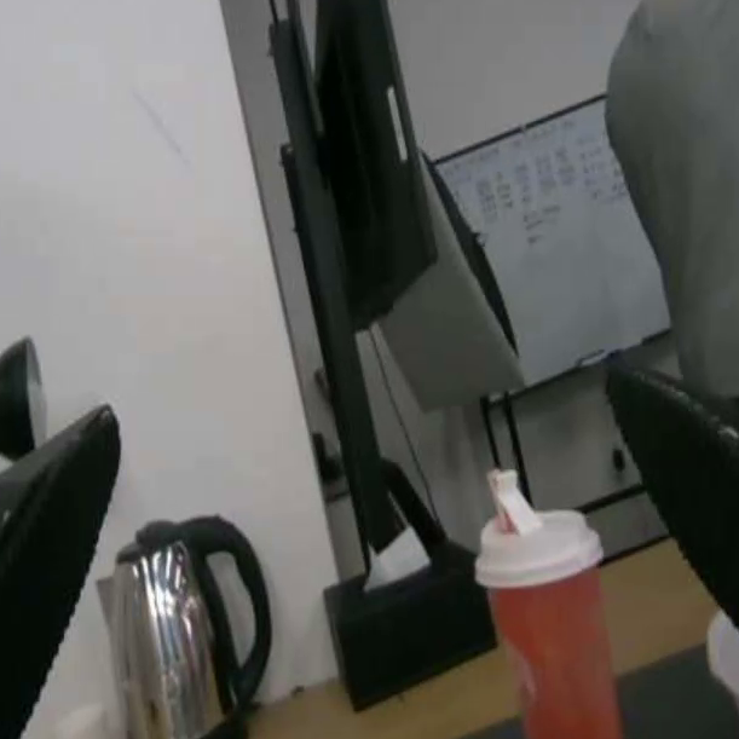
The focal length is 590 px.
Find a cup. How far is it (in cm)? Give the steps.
Pixel: (538, 575)
Edge pixels: (506, 644), (606, 633)
Size in the image = sqrt((606 - 506)^2 + (644 - 633)^2) = 101 px
Real size ≈ 6.4 cm
Depth = focal length * real size / size in the image = 590 * 6.4 / 101 = 37.4 cm
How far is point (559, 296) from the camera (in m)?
2.814
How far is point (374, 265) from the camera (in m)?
0.969
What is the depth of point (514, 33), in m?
3.015
